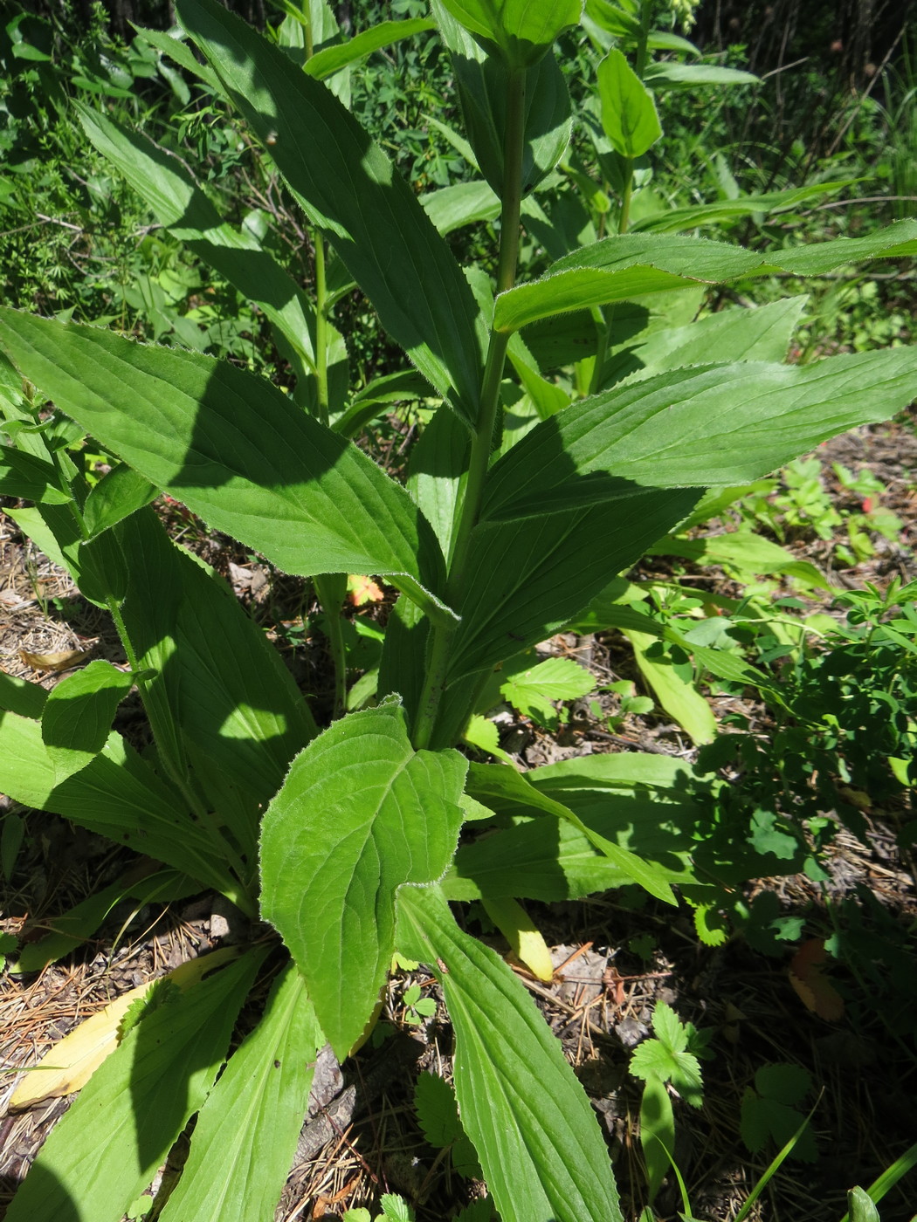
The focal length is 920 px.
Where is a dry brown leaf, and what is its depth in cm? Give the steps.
Location: (98, 1039)
Opposite edges: (10, 1108), (232, 946)
Size in pixels = √((232 − 10)² + (1108 − 946)²) = 275 px
Actual size ≈ 14.7 cm
Distance from the camera = focal length × actual size / size in pixels = 920 × 14.7 / 275 = 49.2 cm
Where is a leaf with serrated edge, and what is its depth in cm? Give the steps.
Location: (356, 854)
Opposite edges: (332, 1045), (390, 703)
Size in pixels = √((390 − 332)² + (1045 − 703)²) = 347 px
Actual size ≈ 14.1 cm
Distance from the camera = focal length × actual size / size in pixels = 920 × 14.1 / 347 = 37.4 cm
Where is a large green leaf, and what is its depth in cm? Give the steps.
Location: (210, 680)
Opposite edges: (137, 513), (254, 868)
Size in pixels = √((254 − 137)² + (868 − 513)²) = 374 px
Actual size ≈ 21.1 cm
Distance from the camera = focal length × actual size / size in pixels = 920 × 21.1 / 374 = 51.9 cm
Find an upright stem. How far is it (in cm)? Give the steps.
Location: (486, 406)
Opposite edges: (428, 743), (521, 69)
Size in pixels = √((521 − 428)² + (743 − 69)²) = 680 px
Actual size ≈ 30.2 cm
Distance from the camera = focal length × actual size / size in pixels = 920 × 30.2 / 680 = 40.9 cm
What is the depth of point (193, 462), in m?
0.372
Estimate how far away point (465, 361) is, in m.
0.412
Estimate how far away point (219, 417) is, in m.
0.382
